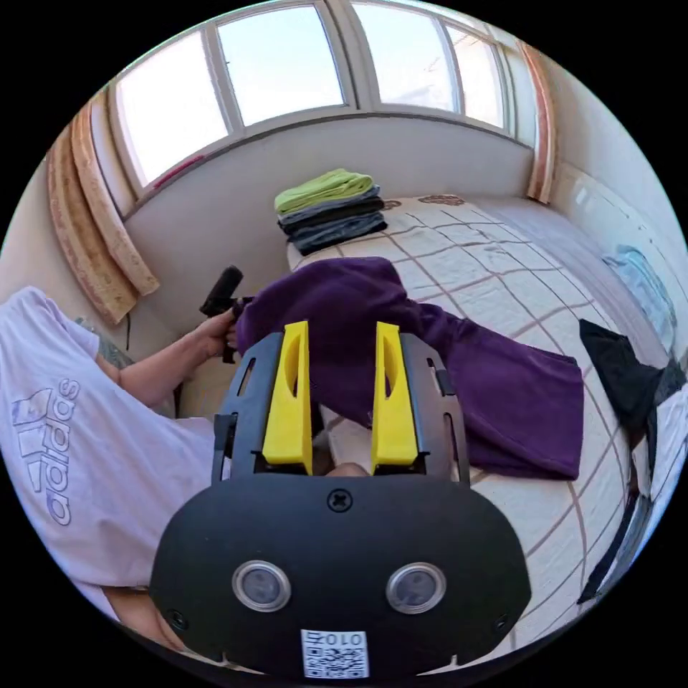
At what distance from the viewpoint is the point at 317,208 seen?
527 mm

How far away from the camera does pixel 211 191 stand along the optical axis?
60.5cm

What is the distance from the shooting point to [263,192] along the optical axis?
0.691 meters

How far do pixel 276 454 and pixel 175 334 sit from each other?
1552mm

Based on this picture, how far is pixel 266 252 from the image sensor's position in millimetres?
925

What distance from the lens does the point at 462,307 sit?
1.243ft

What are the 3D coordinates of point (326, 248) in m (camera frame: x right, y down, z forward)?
(-0.063, -0.333, 0.601)

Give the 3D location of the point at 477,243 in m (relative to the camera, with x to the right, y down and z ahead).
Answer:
(0.434, -0.354, 0.519)

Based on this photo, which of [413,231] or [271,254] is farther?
[271,254]

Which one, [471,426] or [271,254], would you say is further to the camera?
[271,254]

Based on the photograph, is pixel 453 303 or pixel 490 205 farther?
pixel 490 205

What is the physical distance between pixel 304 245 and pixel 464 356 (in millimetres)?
568

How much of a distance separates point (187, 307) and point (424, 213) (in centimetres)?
137.2

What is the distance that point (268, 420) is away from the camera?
0.229 ft

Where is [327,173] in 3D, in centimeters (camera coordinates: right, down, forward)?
(-6.8, -67.2, 58.4)

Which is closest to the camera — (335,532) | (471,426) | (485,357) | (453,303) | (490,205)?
(335,532)

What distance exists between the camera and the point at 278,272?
1.035 m

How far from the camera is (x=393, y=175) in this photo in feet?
2.478

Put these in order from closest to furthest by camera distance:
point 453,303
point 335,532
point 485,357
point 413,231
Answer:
point 335,532 < point 485,357 < point 453,303 < point 413,231

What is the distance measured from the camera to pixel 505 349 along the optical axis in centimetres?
28.6

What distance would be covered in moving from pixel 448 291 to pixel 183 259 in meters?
1.204

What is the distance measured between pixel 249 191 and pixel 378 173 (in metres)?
0.611

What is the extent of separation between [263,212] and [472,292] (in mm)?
924
